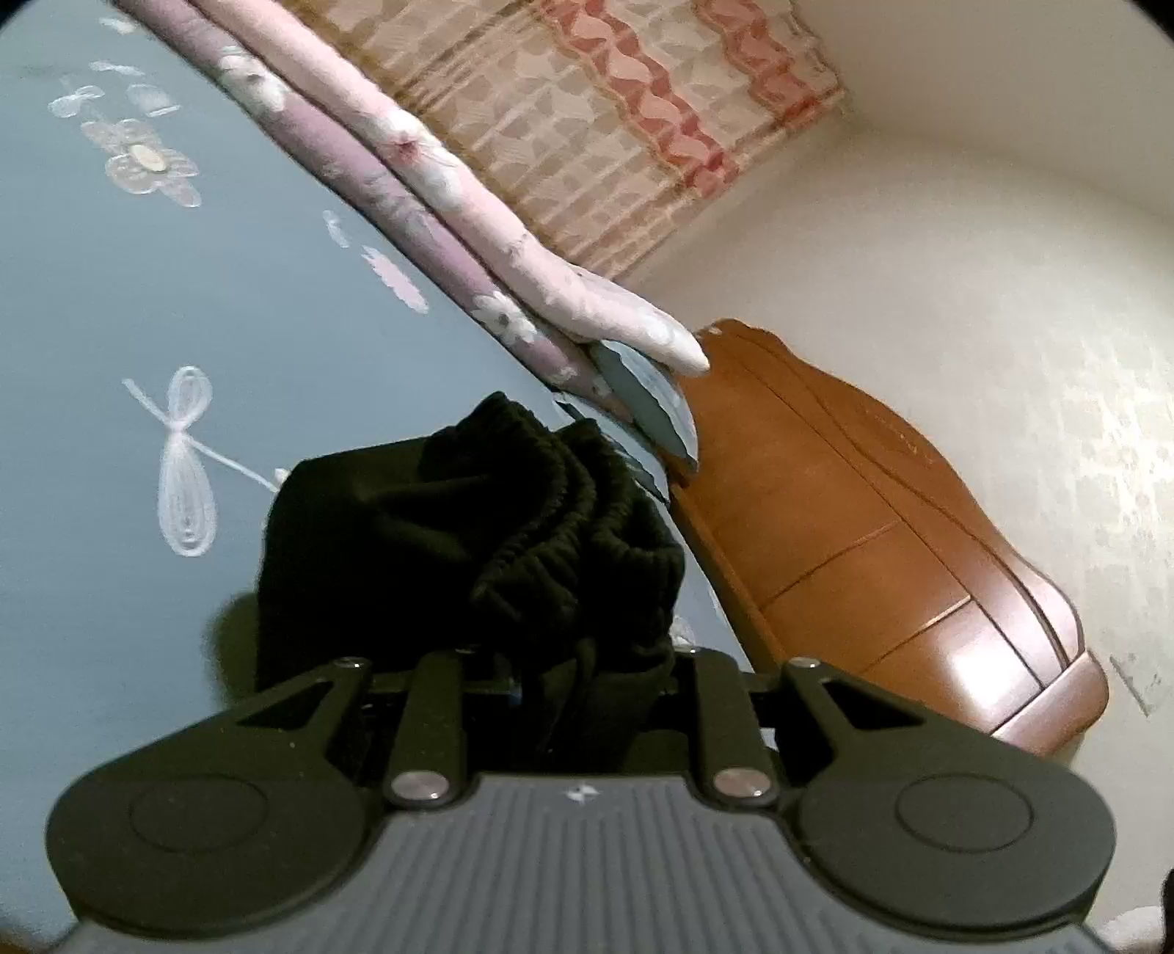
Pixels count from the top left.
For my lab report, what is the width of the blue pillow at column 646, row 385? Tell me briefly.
About 13 centimeters, judging by the image.

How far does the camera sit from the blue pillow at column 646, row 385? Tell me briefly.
About 122 centimeters from the camera.

